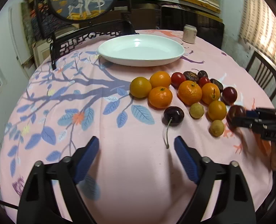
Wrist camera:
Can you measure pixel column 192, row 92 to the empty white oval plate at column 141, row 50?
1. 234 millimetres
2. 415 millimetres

1

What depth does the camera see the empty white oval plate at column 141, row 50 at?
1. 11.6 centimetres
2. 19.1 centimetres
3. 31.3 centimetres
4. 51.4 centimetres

3

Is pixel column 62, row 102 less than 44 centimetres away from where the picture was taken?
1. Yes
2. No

1

